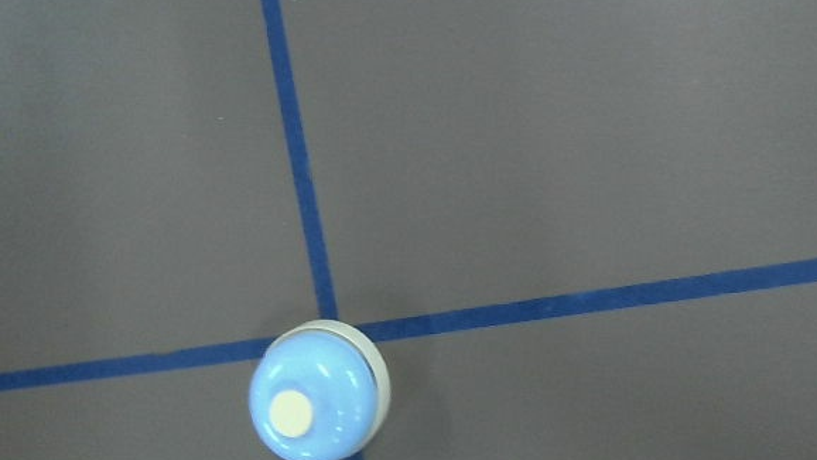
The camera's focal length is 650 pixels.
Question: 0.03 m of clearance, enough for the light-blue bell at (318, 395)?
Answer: no

